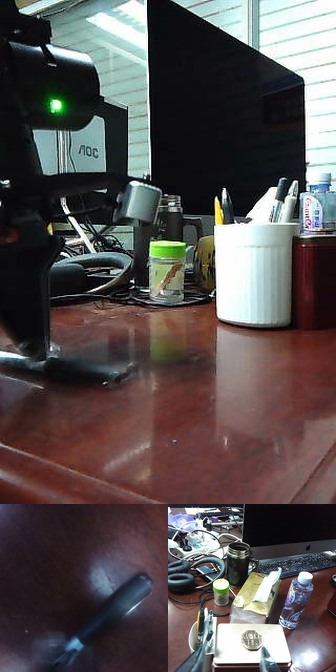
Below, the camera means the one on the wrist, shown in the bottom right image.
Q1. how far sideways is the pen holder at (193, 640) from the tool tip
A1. 10.1cm left.

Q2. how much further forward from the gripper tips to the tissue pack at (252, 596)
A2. 29.7cm.

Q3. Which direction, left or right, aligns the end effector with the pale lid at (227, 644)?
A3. Left.

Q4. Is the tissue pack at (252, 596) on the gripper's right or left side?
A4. Right.

